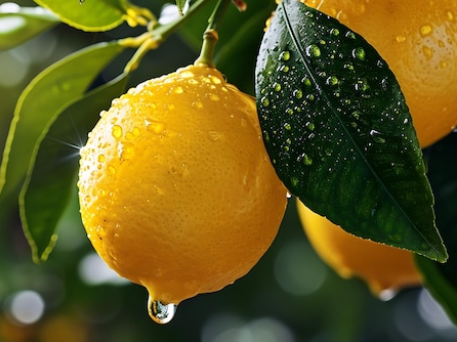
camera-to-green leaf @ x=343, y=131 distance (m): 0.341
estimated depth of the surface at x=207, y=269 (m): 0.363
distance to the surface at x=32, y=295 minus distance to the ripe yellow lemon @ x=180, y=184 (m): 0.424
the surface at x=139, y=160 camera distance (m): 0.354
